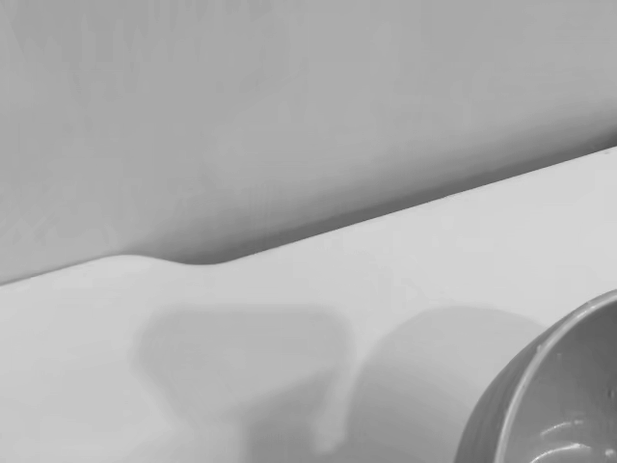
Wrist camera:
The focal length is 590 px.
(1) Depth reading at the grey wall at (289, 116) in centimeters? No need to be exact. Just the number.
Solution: 28
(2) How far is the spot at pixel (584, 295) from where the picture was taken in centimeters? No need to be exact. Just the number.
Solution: 33
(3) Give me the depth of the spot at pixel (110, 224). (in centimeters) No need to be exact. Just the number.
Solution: 30
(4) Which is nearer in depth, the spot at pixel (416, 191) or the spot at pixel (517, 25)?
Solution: spot at pixel (517, 25)
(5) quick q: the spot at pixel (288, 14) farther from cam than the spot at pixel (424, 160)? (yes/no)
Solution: No
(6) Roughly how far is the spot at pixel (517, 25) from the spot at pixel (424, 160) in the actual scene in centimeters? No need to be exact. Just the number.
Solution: 10
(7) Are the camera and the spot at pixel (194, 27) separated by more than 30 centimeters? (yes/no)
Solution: No
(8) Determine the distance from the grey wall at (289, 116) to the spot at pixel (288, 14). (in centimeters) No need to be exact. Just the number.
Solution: 6
